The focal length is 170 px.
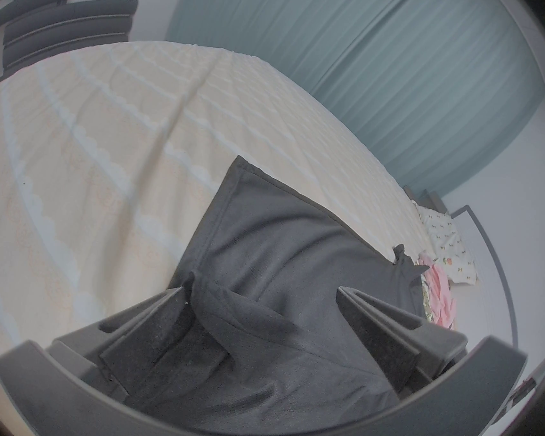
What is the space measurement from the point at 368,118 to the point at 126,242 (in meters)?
1.60

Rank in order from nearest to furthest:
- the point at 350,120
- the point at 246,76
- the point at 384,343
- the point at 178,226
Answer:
the point at 384,343 → the point at 178,226 → the point at 246,76 → the point at 350,120

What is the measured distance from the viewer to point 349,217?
1.014ft

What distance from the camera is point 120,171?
112mm

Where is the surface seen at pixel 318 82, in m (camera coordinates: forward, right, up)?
(1.060, 0.388, 1.062)

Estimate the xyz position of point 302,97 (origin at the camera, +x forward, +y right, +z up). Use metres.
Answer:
(0.695, 0.158, 0.583)

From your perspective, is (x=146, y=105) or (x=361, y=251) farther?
(x=361, y=251)

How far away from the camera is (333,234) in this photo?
235 mm

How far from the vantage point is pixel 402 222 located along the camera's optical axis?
23.30 inches

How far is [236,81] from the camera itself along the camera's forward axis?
362 millimetres

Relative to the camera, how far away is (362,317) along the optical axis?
2.68 inches

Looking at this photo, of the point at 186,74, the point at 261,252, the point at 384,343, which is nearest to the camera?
the point at 384,343

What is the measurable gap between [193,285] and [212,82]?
40.4 centimetres

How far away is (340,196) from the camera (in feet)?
1.08

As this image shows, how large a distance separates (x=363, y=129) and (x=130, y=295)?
162.6 centimetres

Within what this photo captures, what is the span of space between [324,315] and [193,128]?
0.28 metres

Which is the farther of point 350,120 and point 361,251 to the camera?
point 350,120

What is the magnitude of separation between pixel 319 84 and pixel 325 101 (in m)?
0.15

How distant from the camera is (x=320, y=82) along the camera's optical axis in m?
1.06

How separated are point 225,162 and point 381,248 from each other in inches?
14.26

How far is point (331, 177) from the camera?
34.9 cm

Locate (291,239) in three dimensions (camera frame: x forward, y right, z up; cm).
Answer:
(18.1, 2.0, -2.4)

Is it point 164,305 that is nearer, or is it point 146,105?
point 164,305
